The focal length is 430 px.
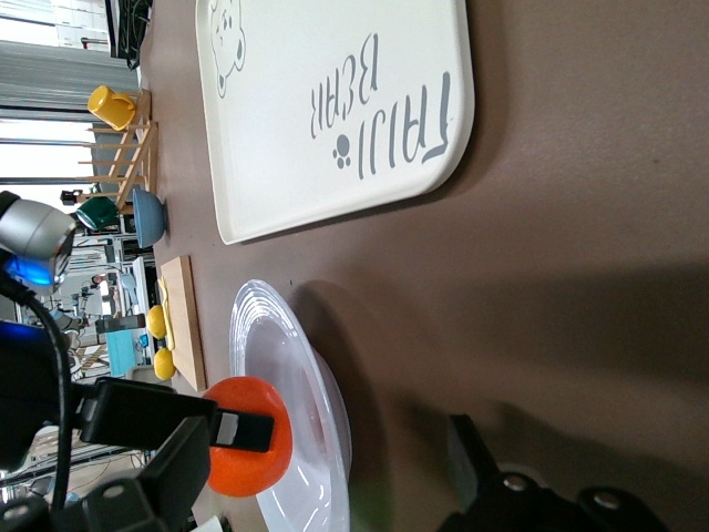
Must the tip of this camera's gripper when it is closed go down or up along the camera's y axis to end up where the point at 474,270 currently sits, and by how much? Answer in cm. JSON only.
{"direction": "up", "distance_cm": 5.8}

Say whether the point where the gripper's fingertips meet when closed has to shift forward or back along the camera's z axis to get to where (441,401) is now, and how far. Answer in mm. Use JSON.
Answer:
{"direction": "forward", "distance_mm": 37}

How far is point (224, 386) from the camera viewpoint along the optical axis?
0.958 ft

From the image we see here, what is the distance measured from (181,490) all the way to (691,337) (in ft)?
0.48

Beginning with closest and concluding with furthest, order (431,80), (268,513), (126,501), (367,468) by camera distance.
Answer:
(126,501), (431,80), (367,468), (268,513)

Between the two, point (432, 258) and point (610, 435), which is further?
point (432, 258)

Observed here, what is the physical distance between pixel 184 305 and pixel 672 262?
76.7cm

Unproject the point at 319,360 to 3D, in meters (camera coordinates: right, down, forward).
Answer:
(-0.026, 0.064, 0.297)

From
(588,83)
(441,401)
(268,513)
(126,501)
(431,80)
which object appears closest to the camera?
(126,501)

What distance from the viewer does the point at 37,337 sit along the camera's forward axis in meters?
0.25

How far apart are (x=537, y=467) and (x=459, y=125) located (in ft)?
0.42

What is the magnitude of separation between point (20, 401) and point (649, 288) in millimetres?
297

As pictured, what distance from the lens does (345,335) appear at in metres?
0.28

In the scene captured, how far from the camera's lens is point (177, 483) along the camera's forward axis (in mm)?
123

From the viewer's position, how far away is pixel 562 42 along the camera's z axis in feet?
0.43

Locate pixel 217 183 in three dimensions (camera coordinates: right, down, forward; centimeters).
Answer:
(-15.3, -9.3, 47.0)

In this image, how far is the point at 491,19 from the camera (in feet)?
0.50

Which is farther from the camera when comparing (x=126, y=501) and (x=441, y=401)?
(x=441, y=401)

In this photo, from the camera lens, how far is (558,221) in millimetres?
140

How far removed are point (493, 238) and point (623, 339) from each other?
0.06 meters

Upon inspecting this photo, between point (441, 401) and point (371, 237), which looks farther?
point (371, 237)

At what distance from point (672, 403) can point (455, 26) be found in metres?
0.14

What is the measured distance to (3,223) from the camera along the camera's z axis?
26.8 centimetres

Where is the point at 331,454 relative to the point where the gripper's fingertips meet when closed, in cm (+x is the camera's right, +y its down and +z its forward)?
(-0.3, 4.2, 6.9)

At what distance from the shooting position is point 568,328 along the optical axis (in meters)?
0.14

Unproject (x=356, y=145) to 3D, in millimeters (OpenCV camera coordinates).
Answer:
(-1, -67, 234)

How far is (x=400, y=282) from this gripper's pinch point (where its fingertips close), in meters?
0.08
